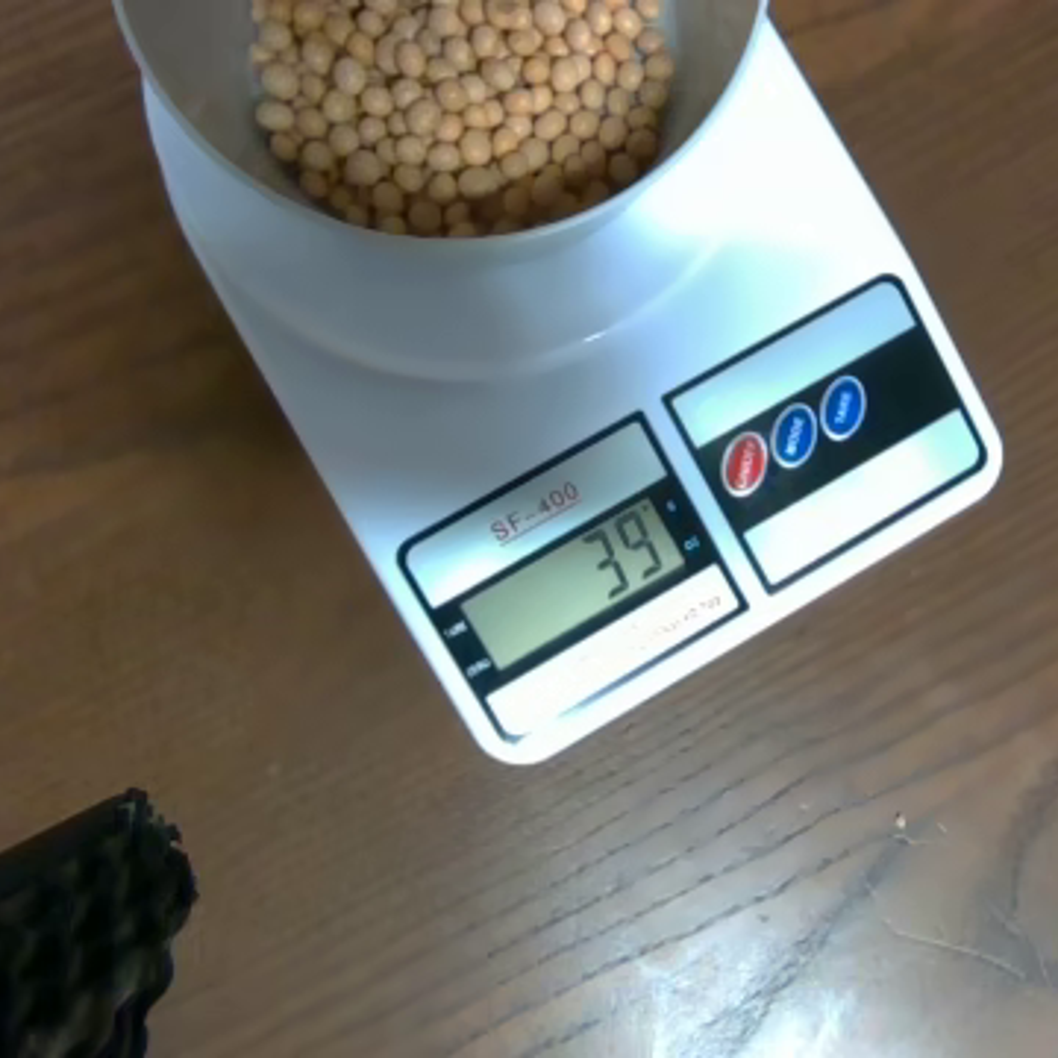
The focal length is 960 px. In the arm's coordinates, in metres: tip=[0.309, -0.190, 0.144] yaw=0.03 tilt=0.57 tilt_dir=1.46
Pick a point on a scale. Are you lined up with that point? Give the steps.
Scale: pixel (847, 218)
Where the gripper would land: (579, 733)
Gap right in the image ≈ 0.065 m
Gap up in the image ≈ 0.127 m
Image right, in the arm's axes = (cos(yaw), sin(yaw)) = (cos(0.03), sin(0.03)) = (1.000, 0.030)
Image up, in the arm's axes = (-sin(yaw), cos(yaw)) = (-0.030, 1.000)
Move = gap right · image right + gap up · image up = 0.065 · (1.000, 0.030) + 0.127 · (-0.030, 1.000) = (0.061, 0.129) m
Target = tip + move = (0.309, -0.190) + (0.061, 0.129) = (0.370, -0.061) m
Length of the move = √(0.061² + 0.129²) = 0.143 m
Lined up (within 0.02 m)? 0.143 ≥ 0.02, so no
